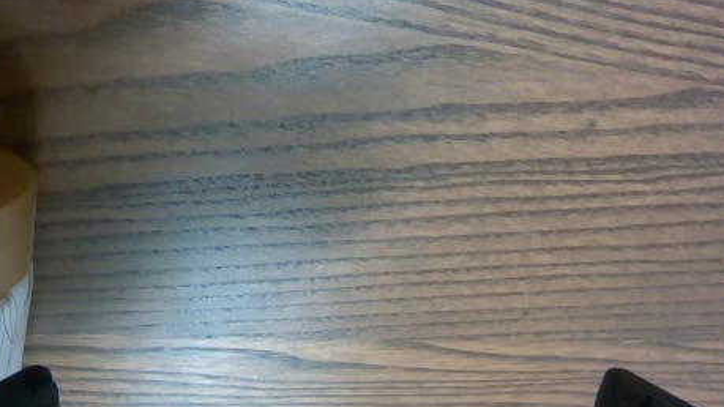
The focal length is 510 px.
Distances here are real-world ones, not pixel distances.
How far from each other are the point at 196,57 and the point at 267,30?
0.022 m

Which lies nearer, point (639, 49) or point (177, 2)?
point (177, 2)

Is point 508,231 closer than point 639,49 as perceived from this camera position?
No

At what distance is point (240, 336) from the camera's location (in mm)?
195

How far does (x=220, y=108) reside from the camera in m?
0.153

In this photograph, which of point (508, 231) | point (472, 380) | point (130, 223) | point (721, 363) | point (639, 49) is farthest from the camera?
point (721, 363)

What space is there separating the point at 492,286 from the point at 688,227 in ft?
0.293

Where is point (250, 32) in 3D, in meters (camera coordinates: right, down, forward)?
(-0.032, -0.049, 0.146)

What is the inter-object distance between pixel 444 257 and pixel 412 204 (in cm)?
2.9

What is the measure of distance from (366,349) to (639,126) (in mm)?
135

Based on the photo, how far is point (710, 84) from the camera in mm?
197

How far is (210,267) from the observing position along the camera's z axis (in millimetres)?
177

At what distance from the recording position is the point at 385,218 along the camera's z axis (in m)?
0.187

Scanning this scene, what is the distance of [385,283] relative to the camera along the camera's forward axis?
201 millimetres

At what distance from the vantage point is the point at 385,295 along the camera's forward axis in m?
0.204

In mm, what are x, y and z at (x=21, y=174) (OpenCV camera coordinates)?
(-91, -8, 129)

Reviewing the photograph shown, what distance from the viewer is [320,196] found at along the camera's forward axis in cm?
17.6

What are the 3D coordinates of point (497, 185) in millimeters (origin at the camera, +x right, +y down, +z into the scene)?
(49, -7, 193)

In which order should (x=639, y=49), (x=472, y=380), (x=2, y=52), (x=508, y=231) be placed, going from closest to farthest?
(x=2, y=52) → (x=639, y=49) → (x=508, y=231) → (x=472, y=380)

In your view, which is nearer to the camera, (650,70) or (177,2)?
(177,2)

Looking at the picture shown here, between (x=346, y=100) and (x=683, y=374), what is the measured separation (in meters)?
0.243

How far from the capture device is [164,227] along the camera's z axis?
166 mm

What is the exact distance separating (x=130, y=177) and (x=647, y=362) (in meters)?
0.259
